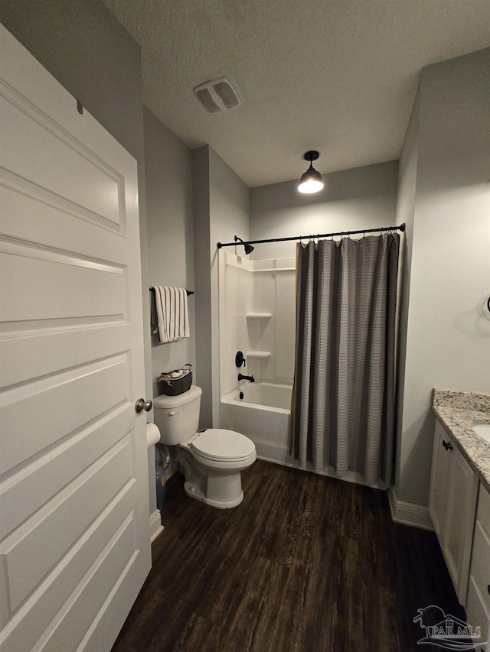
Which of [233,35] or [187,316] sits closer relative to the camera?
[233,35]

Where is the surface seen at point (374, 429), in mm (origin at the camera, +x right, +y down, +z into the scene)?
(945, 757, 1887)

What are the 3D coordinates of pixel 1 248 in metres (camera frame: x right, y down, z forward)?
(-0.57, -0.18, 0.60)

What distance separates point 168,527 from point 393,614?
4.04 feet

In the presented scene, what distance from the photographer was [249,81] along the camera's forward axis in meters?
1.52

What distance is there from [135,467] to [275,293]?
7.05 ft

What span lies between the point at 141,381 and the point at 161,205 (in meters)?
1.32

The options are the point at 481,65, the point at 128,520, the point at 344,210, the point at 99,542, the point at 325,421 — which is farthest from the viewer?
the point at 344,210

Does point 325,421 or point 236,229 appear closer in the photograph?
point 325,421

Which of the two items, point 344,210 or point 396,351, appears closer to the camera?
point 396,351

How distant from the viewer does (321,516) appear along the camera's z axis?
1.69 metres

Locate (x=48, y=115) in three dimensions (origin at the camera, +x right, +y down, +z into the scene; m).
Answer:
(-0.55, -0.59, 0.72)

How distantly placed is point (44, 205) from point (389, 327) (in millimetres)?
2012

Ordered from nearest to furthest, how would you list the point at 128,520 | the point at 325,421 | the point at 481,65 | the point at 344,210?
the point at 128,520
the point at 481,65
the point at 325,421
the point at 344,210

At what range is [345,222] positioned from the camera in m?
2.63

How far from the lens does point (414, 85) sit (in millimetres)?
1532

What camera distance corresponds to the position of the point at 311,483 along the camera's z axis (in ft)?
6.63

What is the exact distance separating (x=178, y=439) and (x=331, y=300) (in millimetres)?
1545

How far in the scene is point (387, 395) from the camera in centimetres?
189

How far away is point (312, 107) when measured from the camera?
5.68 ft

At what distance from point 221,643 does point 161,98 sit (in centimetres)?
285

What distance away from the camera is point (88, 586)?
87cm

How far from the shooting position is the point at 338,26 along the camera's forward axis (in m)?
1.23
